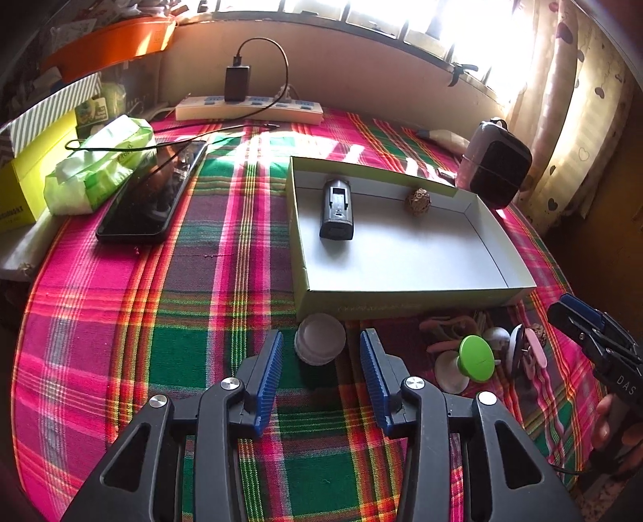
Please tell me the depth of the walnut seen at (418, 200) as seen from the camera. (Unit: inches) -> I'd estimate 9.0 inches.
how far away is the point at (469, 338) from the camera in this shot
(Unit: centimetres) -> That's 13.6 centimetres.
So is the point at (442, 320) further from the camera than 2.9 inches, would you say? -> Yes.
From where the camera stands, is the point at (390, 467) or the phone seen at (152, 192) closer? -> The point at (390, 467) is closer.
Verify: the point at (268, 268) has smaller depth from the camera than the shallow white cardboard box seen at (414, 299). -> No.
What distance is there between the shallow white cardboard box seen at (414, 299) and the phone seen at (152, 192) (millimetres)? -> They're about 233 millimetres apart.
